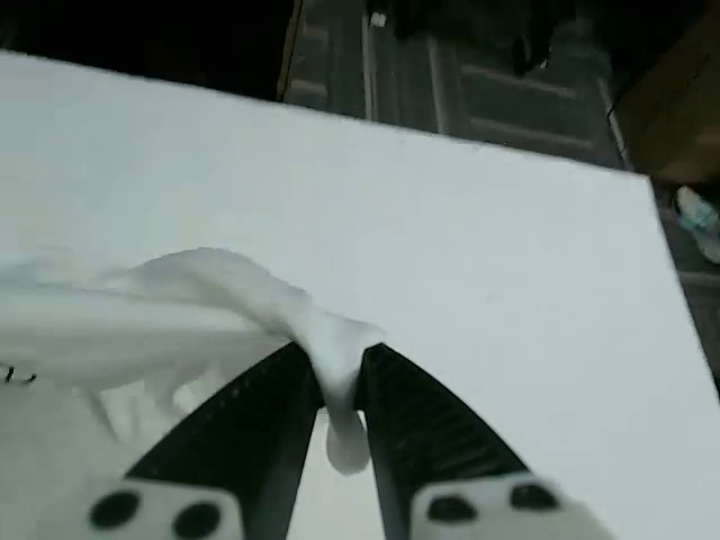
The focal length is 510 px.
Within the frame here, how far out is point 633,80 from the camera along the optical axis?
1.814 m

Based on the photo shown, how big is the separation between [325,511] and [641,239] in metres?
0.419

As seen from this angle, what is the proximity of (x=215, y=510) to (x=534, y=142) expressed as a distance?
167.9 cm

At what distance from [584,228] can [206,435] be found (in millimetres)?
500

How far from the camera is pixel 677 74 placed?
1554mm

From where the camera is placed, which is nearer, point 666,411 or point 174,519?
point 174,519

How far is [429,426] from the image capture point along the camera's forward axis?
97 mm

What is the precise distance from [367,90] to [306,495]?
1.351m

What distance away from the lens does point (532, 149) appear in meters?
1.586

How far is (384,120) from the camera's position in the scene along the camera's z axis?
1.466 meters

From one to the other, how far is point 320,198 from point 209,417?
36.4 cm

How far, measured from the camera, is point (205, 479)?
0.081 metres

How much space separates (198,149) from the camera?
44.1cm

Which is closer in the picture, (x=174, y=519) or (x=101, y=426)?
(x=174, y=519)

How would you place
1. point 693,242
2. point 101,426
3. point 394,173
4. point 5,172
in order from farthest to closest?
1. point 693,242
2. point 394,173
3. point 5,172
4. point 101,426

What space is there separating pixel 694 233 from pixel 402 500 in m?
1.815

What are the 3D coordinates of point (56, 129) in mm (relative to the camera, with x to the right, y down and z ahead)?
(-256, -114, 413)

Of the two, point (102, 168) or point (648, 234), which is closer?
point (102, 168)

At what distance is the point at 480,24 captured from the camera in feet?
5.895

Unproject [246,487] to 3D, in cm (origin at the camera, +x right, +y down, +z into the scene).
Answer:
(-2.0, 3.5, 8.2)

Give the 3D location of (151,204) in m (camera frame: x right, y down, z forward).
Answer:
(-0.176, -0.053, 0.406)

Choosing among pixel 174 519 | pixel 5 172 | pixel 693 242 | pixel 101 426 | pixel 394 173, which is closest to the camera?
pixel 174 519

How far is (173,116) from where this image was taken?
17.70 inches
